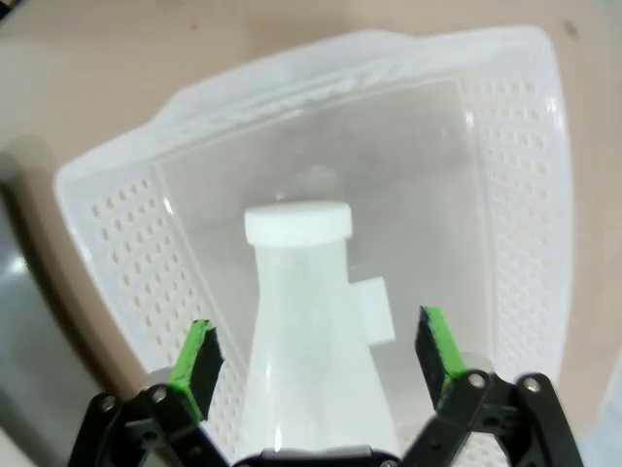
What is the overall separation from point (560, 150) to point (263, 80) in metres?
0.118

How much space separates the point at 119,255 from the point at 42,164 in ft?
0.389

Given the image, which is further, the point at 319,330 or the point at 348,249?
the point at 348,249

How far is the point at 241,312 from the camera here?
0.228 meters

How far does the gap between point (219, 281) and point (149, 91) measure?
0.125 m

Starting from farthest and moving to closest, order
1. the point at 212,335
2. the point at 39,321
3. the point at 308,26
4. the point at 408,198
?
the point at 39,321, the point at 408,198, the point at 308,26, the point at 212,335

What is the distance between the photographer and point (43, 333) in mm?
243

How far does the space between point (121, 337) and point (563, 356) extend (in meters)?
0.378

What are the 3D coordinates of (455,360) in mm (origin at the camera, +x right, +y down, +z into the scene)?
(46, 38, 102)

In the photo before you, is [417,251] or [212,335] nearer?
[212,335]

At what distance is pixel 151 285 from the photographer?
17.5cm

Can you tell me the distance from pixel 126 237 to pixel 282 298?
85 millimetres

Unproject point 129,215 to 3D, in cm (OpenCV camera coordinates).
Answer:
(-9.6, -1.4, 16.9)

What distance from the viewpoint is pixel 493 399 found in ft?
0.280

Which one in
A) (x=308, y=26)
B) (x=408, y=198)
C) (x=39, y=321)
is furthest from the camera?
(x=39, y=321)

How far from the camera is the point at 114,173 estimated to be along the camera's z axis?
0.153m

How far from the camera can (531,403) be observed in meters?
0.075

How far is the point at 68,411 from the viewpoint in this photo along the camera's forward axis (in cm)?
28.4

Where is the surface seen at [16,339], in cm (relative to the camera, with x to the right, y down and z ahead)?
(-29.2, 9.6, 24.9)

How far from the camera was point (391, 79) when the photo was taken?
0.570 ft

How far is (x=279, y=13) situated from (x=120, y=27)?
0.319 feet

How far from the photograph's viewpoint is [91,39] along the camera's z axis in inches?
6.43

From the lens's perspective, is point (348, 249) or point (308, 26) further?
point (348, 249)
